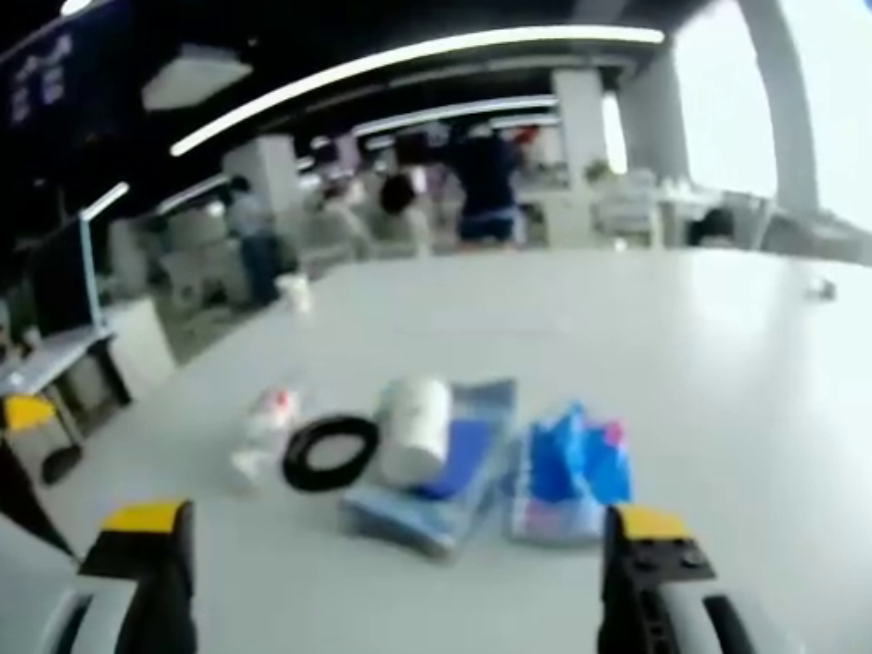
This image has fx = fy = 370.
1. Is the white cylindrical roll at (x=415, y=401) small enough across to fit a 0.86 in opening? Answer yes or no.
no
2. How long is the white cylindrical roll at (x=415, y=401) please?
about 3.9 in
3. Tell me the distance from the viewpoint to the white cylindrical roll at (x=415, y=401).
about 12.5 in
